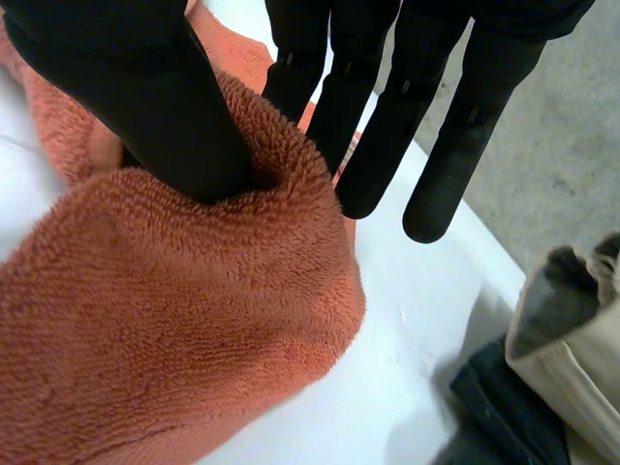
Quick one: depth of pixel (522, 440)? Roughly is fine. approximately 17 centimetres
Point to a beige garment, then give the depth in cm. (573, 348), 15 centimetres
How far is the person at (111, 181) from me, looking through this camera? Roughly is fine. not in view
